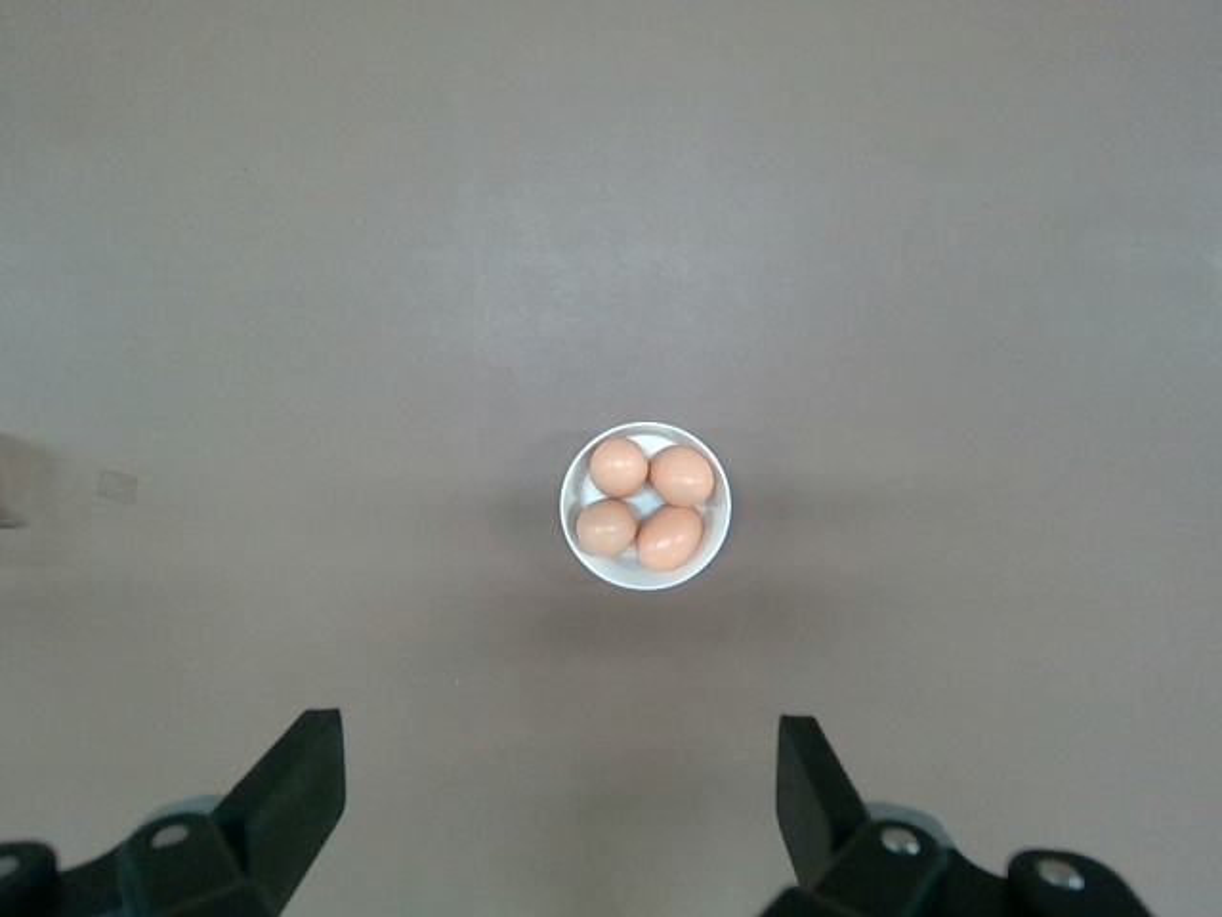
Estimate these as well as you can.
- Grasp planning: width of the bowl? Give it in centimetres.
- The true width of the bowl is 12.1 cm.
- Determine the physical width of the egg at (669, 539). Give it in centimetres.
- For the egg at (669, 539), the width is 4.5 cm.
